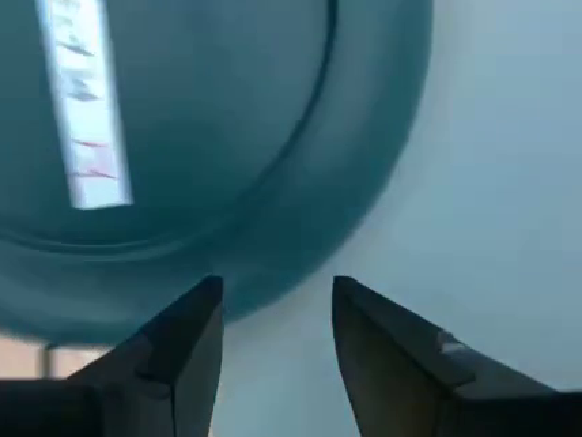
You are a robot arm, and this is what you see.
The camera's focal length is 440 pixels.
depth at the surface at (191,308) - 82 mm
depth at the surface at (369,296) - 95 mm
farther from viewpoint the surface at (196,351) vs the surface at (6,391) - The surface at (196,351)
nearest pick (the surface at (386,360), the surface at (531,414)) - The surface at (531,414)
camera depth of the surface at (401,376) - 73 mm
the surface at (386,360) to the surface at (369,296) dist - 19 mm
